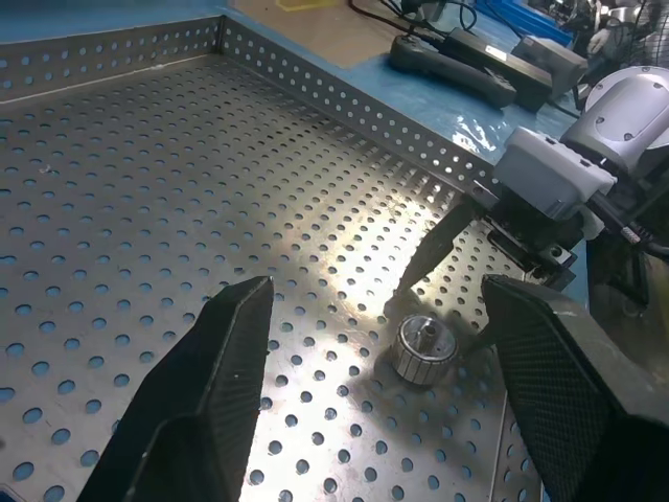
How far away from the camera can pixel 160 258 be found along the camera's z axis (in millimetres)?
238

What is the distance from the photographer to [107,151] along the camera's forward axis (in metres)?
0.282

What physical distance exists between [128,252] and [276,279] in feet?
0.285

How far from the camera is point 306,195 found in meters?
0.327

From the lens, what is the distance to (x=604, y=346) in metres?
0.066

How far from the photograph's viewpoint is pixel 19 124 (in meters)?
0.269

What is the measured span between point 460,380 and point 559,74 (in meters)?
0.759

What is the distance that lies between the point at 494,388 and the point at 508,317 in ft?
0.624

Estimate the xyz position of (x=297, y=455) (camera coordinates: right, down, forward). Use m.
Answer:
(-0.017, 0.094, 0.188)

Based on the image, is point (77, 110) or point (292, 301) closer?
point (292, 301)

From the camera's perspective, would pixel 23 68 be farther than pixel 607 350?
Yes

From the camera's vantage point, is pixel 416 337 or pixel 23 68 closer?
pixel 416 337

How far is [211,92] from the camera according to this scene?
38.6 cm

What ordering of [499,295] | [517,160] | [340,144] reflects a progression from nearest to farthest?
[499,295] → [517,160] → [340,144]

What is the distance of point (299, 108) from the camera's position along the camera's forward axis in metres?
0.427

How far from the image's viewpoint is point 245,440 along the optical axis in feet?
0.247

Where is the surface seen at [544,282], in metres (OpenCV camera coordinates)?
(0.134, 0.019, 0.258)

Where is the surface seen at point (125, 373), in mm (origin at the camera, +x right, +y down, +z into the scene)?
(-95, 56, 186)

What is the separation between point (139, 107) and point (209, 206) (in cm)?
12.5

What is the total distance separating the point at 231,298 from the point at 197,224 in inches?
7.81

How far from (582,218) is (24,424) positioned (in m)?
0.291

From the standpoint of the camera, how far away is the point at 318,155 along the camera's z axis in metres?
0.376

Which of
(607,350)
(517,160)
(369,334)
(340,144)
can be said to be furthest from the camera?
(340,144)
